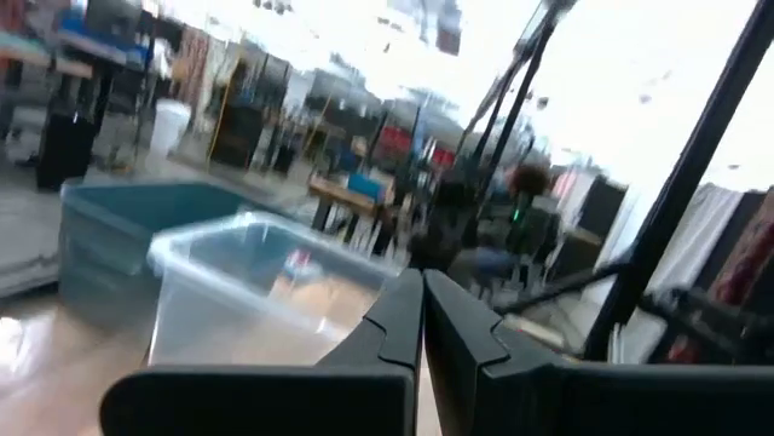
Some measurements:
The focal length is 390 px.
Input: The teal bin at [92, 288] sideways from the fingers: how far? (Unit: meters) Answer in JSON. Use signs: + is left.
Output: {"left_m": 0.296}
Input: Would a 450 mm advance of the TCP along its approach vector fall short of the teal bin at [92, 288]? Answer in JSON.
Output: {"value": false}
